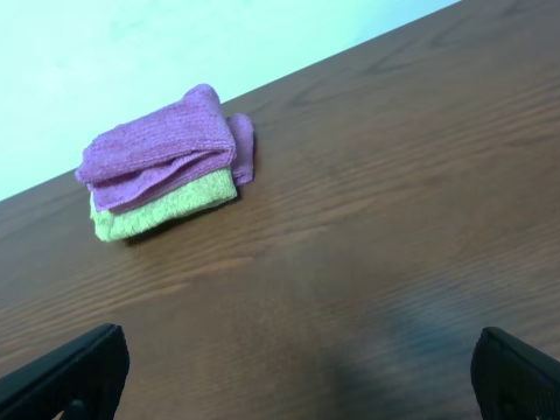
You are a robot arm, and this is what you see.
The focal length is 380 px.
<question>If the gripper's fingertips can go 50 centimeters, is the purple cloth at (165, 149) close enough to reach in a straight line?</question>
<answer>Yes</answer>
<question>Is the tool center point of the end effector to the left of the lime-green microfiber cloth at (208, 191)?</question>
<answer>No</answer>
